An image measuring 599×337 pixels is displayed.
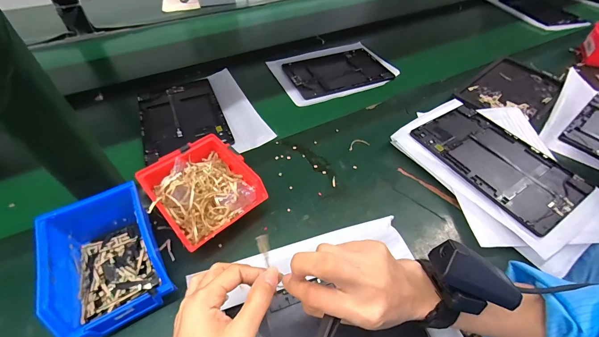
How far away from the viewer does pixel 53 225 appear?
324 mm

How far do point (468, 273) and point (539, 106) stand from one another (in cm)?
55.1

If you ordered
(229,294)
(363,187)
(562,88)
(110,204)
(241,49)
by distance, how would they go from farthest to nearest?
(241,49)
(562,88)
(363,187)
(110,204)
(229,294)

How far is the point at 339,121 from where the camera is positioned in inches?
21.37

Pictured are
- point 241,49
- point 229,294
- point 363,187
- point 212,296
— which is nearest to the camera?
point 212,296

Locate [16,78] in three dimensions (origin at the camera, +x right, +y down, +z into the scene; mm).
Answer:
(-243, -77, 239)

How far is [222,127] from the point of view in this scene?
0.539 meters

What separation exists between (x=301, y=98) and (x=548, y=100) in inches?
20.64

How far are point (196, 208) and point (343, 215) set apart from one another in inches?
8.21

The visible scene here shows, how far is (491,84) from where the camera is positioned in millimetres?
616

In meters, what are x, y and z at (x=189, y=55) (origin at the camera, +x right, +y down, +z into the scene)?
(-0.403, -0.413, 1.015)

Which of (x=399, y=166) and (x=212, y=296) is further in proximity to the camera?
(x=399, y=166)

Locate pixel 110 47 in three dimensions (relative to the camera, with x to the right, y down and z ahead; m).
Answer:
(-0.581, -0.371, 0.856)

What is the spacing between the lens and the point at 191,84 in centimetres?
63.1

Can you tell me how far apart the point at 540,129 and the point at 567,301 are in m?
0.425

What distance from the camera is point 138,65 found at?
92.2cm

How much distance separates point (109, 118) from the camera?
2.913ft

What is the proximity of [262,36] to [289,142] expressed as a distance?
2.422ft

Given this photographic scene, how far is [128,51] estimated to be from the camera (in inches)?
35.00

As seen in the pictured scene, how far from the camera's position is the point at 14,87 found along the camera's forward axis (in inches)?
9.46

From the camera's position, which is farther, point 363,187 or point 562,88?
point 562,88

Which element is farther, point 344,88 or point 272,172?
point 344,88
